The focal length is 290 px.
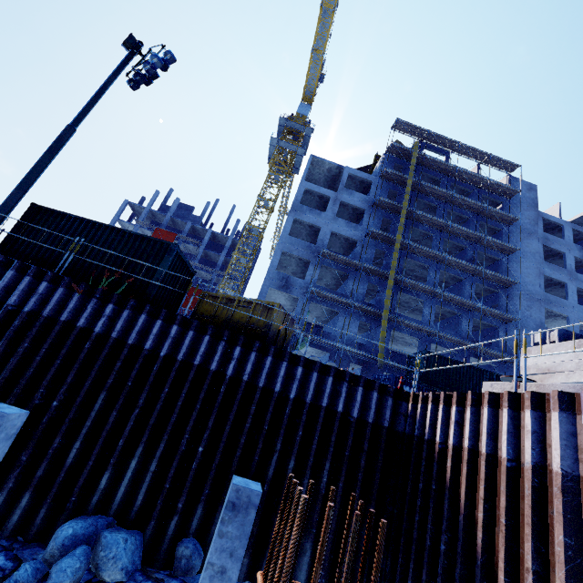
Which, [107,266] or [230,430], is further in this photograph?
[107,266]

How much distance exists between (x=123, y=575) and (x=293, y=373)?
576 cm

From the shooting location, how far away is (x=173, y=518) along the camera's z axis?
7.29 meters

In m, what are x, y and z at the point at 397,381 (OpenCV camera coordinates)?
(7.30, 6.18, 20.06)

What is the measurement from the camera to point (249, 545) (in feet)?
24.1

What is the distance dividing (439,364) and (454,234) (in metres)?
16.9

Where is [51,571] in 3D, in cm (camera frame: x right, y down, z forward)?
(-470, 548, 570)

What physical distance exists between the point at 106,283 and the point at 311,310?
877 inches

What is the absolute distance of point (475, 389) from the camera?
69.0ft

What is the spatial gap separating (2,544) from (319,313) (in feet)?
85.8

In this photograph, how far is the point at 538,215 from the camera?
115 ft

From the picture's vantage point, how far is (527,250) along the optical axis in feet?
108

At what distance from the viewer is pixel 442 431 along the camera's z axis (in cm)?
738

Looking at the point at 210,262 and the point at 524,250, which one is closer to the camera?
the point at 524,250

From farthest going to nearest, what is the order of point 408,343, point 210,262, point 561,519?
point 210,262
point 408,343
point 561,519

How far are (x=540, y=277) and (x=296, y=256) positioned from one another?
27216 millimetres

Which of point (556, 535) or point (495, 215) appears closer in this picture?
point (556, 535)

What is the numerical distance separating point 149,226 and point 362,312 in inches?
1648

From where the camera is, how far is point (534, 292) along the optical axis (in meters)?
31.2

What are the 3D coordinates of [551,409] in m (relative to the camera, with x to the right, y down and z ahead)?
(4.49, 2.03, 5.03)

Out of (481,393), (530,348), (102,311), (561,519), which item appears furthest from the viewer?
(530,348)

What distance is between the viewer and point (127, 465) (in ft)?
24.8

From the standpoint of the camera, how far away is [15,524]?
267 inches
